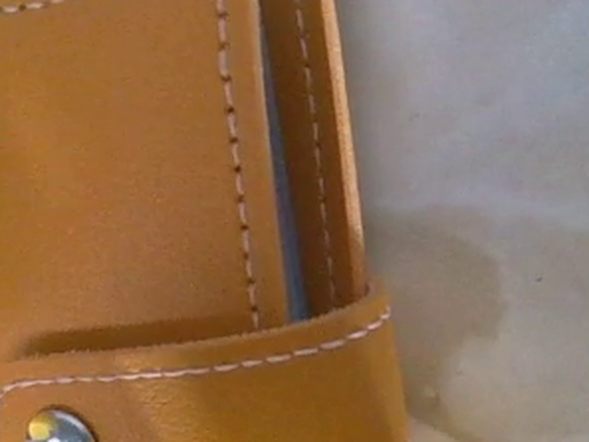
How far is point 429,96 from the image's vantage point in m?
0.09

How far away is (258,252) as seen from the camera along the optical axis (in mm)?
79

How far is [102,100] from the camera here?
81 millimetres

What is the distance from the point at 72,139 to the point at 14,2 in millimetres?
15

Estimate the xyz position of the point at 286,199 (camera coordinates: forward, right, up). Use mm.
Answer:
(83, -1, 2)

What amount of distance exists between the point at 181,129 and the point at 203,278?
15mm

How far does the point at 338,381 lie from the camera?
0.258ft

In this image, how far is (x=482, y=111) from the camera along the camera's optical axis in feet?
0.27

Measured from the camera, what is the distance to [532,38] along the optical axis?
3.14 inches

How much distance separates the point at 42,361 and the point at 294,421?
0.03 meters

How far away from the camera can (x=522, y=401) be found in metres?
0.09

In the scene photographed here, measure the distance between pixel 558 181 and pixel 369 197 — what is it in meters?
0.02

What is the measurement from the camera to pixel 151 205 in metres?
0.08

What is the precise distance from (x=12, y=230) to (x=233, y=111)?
0.03 metres

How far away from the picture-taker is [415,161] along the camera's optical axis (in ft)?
0.29

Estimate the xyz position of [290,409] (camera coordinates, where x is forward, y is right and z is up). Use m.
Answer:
(0.079, 0.000, -0.019)

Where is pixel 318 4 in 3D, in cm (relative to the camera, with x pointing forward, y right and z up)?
(8.1, 0.2, 2.2)
